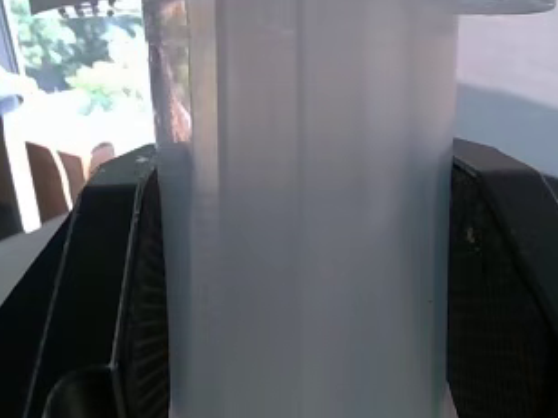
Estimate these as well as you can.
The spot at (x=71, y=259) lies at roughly 2.8 inches from the camera.
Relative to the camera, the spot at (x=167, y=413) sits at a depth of 3.5 inches.
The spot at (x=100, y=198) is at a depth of 3.2 inches.
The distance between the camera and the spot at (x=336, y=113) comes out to 3.0 inches.
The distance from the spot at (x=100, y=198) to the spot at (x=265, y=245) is 0.8 inches.
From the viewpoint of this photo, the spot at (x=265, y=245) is 3.2 inches away.
